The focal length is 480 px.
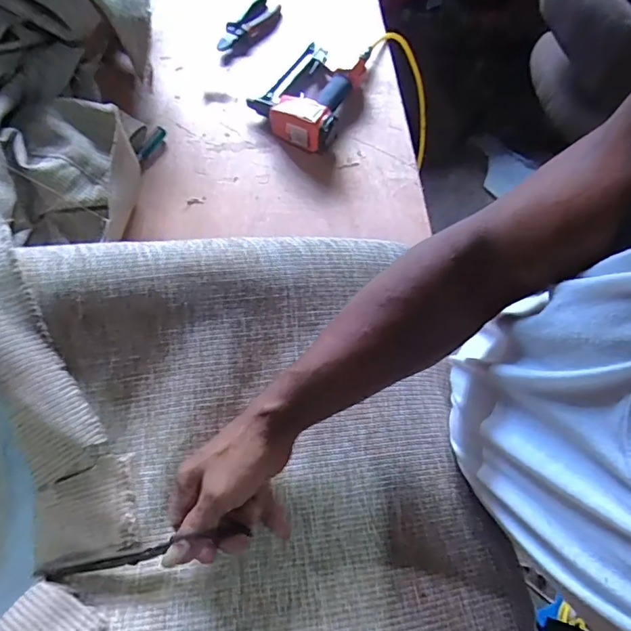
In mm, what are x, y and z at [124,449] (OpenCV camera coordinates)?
(-184, 130, 463)

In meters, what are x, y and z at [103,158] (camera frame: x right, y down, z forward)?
(-0.304, -0.226, 0.687)

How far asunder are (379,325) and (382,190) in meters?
0.464

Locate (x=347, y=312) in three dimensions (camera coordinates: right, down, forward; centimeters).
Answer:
(2.7, -0.3, 40.6)

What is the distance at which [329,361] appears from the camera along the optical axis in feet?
1.285

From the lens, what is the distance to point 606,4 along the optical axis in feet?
2.844

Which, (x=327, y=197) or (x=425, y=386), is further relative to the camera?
(x=327, y=197)

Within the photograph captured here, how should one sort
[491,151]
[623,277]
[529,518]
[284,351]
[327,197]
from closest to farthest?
1. [623,277]
2. [529,518]
3. [284,351]
4. [327,197]
5. [491,151]

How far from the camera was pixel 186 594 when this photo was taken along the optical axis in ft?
1.334

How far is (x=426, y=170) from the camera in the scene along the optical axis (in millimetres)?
1544

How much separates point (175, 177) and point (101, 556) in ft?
1.801

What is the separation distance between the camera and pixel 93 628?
1.268 feet

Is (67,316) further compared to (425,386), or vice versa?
(425,386)

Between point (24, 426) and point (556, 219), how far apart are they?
17.89 inches

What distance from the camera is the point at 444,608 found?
425 mm

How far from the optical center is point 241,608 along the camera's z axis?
1.312 ft

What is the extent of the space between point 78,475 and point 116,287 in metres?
0.180

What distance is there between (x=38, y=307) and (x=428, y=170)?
1.340m

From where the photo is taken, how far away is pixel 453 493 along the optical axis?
0.486m

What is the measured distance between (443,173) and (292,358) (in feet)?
4.093

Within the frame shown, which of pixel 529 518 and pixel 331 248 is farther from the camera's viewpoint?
pixel 331 248

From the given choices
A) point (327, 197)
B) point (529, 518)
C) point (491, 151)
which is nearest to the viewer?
point (529, 518)

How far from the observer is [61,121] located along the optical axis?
687mm
